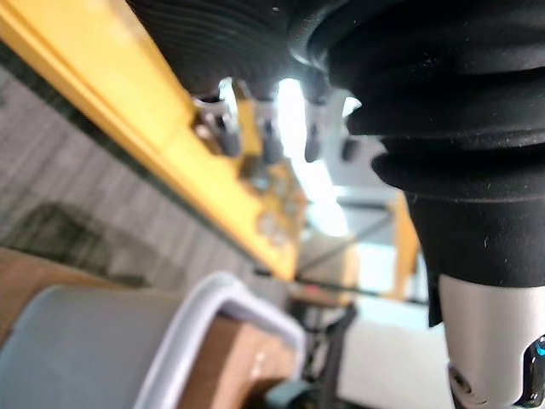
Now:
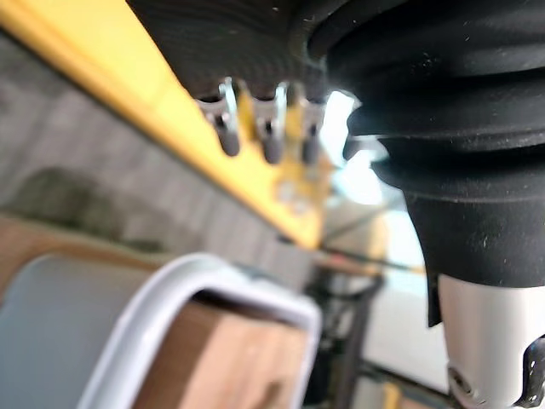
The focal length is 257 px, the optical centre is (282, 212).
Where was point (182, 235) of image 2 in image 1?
[166, 269]
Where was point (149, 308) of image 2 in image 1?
[191, 314]
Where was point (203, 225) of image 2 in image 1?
[185, 258]
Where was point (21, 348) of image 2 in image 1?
[43, 370]
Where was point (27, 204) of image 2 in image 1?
[24, 238]
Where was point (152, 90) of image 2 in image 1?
[159, 137]
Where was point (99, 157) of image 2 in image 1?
[95, 193]
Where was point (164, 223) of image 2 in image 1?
[150, 257]
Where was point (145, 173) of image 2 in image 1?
[135, 208]
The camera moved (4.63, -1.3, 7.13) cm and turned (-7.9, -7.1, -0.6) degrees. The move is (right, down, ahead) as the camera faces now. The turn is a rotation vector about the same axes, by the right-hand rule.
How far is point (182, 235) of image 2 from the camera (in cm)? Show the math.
Same point in image 1: (166, 269)
Lens distortion: small
Corrected for the turn = (166, 269) rotated by (7.9, 7.1, 0.6) degrees = (204, 230)
Disparity in x = 204 − 182 = 22 px
Pixels from centre = 204 − 282 = -78 px
Depth = (focal length × move right − pixels from centre × move ahead) ÷ disparity = (257 × 4.63 − (-78) × 7.13) ÷ 22 = (1189.91 − (-556.14)) ÷ 22 = 1746.05 ÷ 22 = 79.4 cm
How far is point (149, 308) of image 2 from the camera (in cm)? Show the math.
Same point in image 1: (191, 314)
Lens distortion: small
Corrected for the turn = (191, 314) rotated by (7.9, 7.1, 0.6) degrees = (228, 271)
Disparity in x = 228 − 149 = 79 px
Pixels from centre = 228 − 282 = -54 px
Depth = (focal length × move right − pixels from centre × move ahead) ÷ disparity = (257 × 4.63 − (-54) × 7.13) ÷ 79 = (1189.91 − (-385.02)) ÷ 79 = 1574.93 ÷ 79 = 19.9 cm
